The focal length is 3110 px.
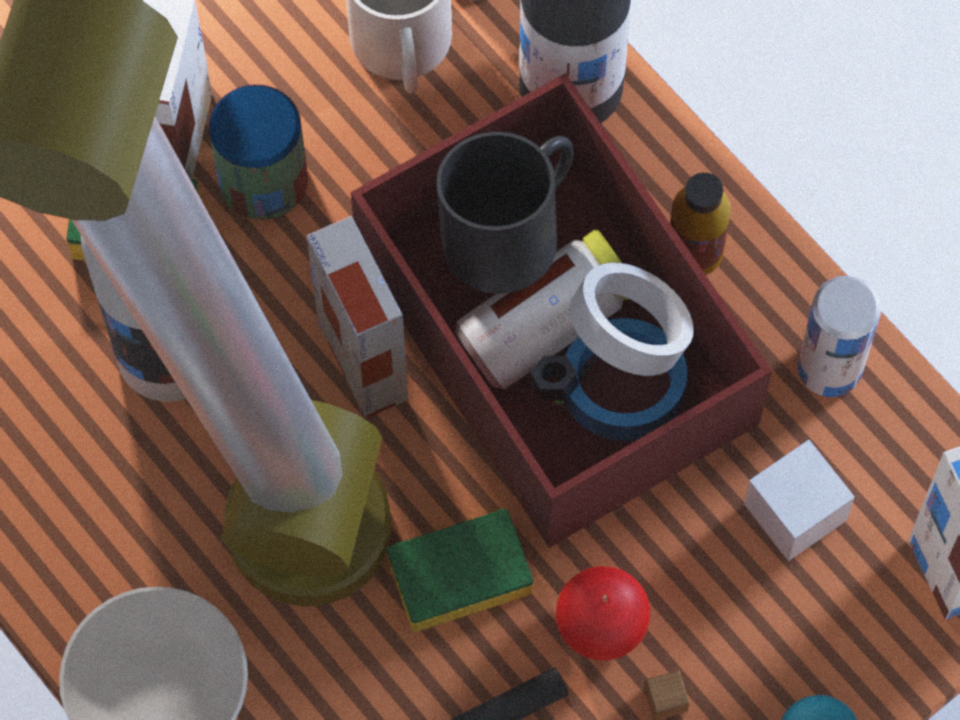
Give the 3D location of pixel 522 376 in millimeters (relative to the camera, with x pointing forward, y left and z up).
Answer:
(2479, -34, -13)

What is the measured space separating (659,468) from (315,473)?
0.31 metres

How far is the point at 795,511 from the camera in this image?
241.5 cm

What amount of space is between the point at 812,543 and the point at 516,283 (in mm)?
313

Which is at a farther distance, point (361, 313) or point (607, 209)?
point (607, 209)

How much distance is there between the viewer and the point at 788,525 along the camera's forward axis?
7.909ft

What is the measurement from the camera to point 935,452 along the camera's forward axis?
2.49 m

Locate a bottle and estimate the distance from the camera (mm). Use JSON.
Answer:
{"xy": [702, 219], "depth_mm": 2460}

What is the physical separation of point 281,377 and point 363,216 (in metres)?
0.32

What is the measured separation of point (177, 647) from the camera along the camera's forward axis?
2.43m

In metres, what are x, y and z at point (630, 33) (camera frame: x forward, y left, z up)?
(3.451, -0.167, 0.363)

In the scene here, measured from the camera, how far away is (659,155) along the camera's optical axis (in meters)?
2.59

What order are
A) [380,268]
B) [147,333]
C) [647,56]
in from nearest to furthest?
[147,333]
[380,268]
[647,56]

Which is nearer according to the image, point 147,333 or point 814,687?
point 147,333

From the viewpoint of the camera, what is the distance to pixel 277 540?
7.655 feet

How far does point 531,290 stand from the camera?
96.66 inches

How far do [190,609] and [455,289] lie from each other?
0.35 meters

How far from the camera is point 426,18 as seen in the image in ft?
8.30

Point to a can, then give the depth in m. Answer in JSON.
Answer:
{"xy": [838, 336], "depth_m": 2.390}
